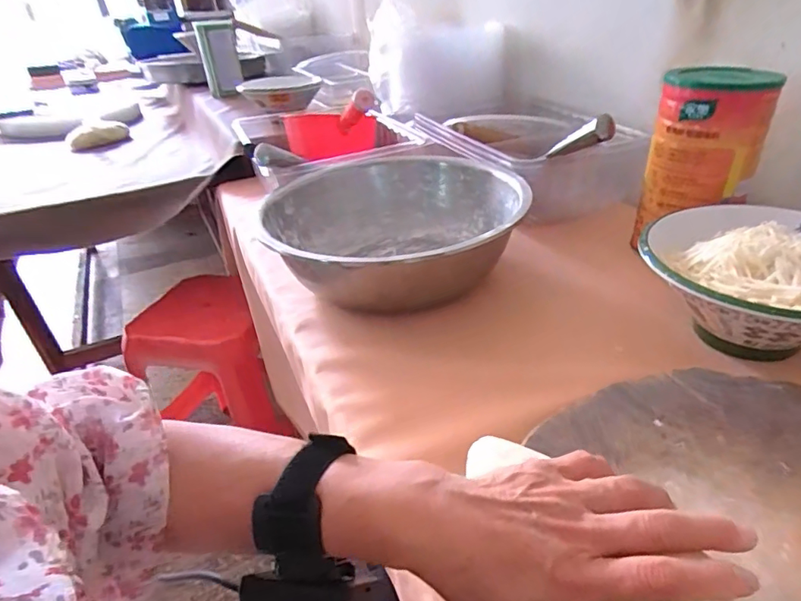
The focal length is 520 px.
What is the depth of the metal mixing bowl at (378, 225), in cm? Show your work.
Edge pixels: (257, 215), (526, 215)
Physical size ≈ 35.3 cm
Size in pixels = 526 - 257 = 269 px
Distance = focal length * physical size / size in pixels = 520 * 35.3 / 269 = 68.2 cm
